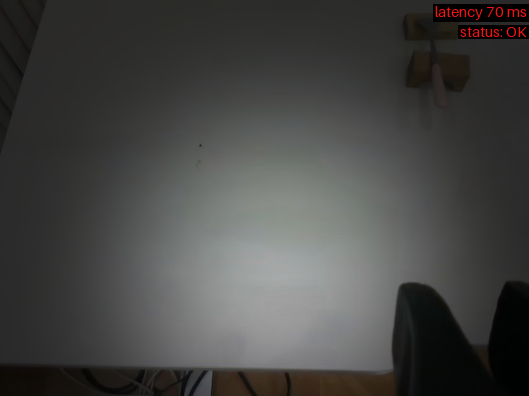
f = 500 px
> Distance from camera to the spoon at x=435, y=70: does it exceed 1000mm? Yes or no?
no
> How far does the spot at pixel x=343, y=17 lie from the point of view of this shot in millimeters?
651mm
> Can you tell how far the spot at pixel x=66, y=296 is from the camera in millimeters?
501mm
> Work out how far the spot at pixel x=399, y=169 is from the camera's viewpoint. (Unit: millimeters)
551mm
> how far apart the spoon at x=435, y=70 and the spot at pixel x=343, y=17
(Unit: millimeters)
153mm
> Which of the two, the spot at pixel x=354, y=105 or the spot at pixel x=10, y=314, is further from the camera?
the spot at pixel x=354, y=105
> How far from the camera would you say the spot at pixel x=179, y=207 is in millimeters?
539mm
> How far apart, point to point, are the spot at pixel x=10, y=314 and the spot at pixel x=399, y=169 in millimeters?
421mm
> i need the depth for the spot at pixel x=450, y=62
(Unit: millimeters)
576mm
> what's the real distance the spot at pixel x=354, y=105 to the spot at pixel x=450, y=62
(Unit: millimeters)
116mm
